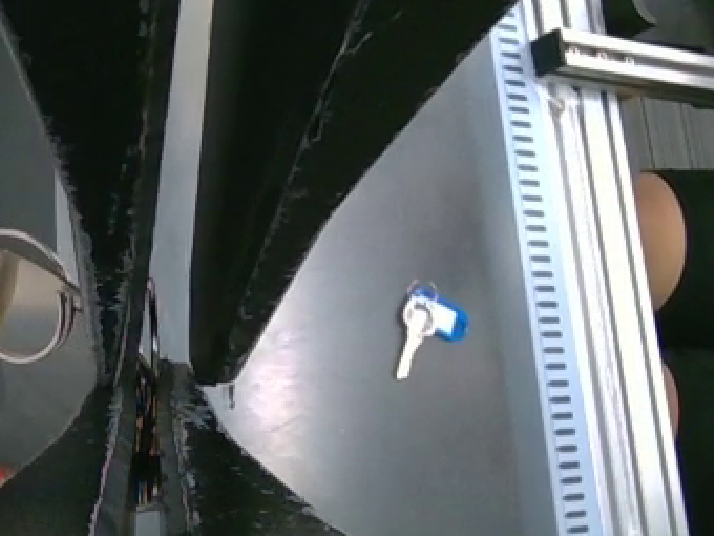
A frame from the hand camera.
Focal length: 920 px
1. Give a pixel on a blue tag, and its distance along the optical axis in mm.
x=452, y=322, 610 mm
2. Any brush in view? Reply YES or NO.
NO
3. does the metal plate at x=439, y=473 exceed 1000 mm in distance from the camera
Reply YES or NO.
NO
